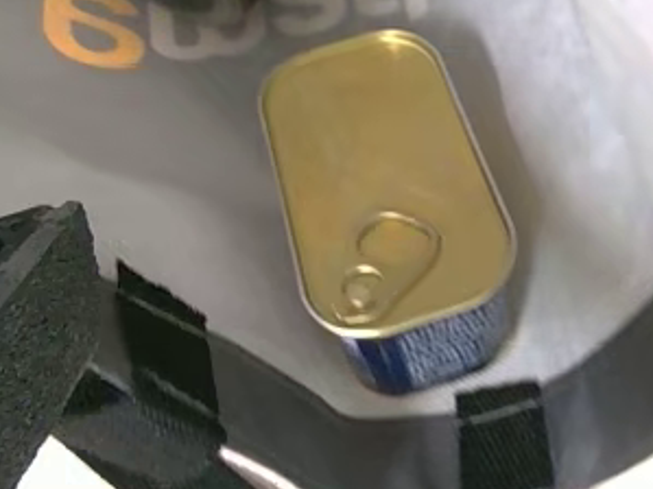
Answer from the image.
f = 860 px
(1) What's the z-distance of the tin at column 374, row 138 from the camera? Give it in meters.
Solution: Its depth is about 0.241 m.
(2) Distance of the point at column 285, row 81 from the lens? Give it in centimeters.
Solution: I'd say 25.6 cm.
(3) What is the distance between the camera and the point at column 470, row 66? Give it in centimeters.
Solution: 29.8 cm from the camera.
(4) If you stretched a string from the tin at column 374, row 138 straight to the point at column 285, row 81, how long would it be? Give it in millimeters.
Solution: 35 mm or so.
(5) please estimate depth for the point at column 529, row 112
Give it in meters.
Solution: About 0.289 m.
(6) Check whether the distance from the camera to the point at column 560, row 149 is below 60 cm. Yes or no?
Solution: Yes.
